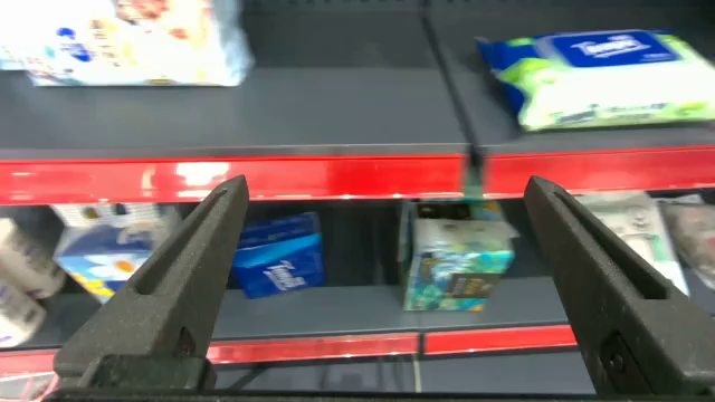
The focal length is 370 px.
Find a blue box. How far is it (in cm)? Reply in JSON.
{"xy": [276, 267], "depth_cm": 57.9}
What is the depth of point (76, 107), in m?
0.35
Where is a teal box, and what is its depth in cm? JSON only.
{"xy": [455, 255], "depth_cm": 49.4}
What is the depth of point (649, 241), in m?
0.59
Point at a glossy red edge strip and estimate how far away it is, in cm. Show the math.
Location: (649, 168)
Edge pixels: (598, 151), (600, 190)
Size in pixels = √((600 - 598)² + (190 - 151)²) = 39 px
Actual size ≈ 3.7 cm
Depth = focal length × actual size / size in pixels = 370 × 3.7 / 39 = 35.1 cm
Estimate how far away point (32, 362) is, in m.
0.61
